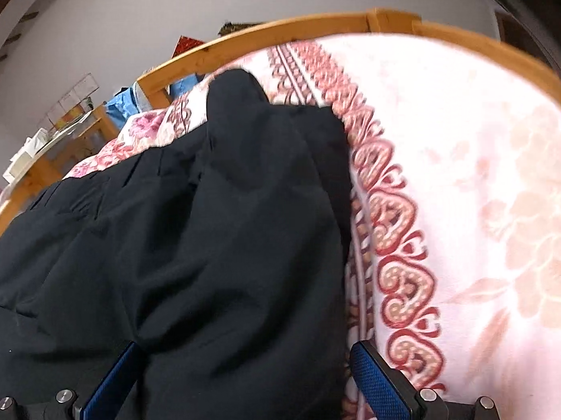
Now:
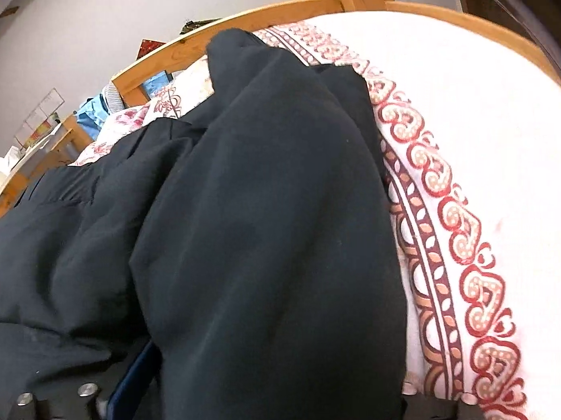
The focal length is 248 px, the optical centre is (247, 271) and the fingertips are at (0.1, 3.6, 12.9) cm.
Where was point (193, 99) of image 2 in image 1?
[200, 116]
